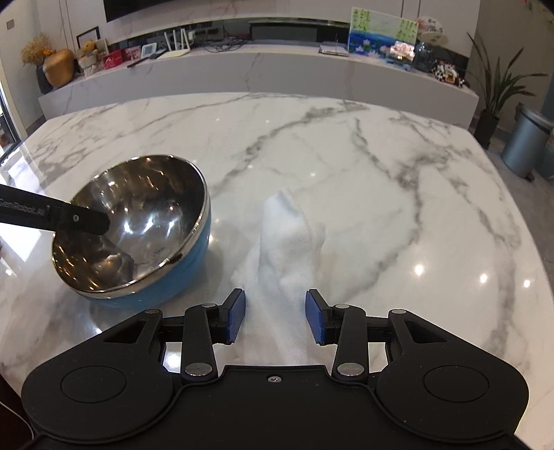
<question>The surface at (62, 147) and the surface at (425, 99): distance?</question>
<answer>about 155.8 centimeters</answer>
<question>Where along the depth axis is the surface at (62, 147), counting from the camera?</question>
<answer>about 38.7 centimeters</answer>
<question>i need the depth for the surface at (234, 26)</question>
<answer>about 123.8 centimeters</answer>
<question>Length of the straight line joining the surface at (450, 268) and the surface at (314, 205)?</question>
<answer>about 15.6 centimeters</answer>
<question>Can you tell how far the surface at (314, 205) is from the camera?</question>
<answer>about 26.3 centimeters</answer>
<question>Is the surface at (390, 332) farther from the camera than the surface at (360, 219), or is it the other way around?</question>
<answer>the surface at (360, 219)</answer>
<question>For the surface at (425, 99) and the surface at (450, 268), which is farther from the camera?</question>
<answer>the surface at (425, 99)</answer>
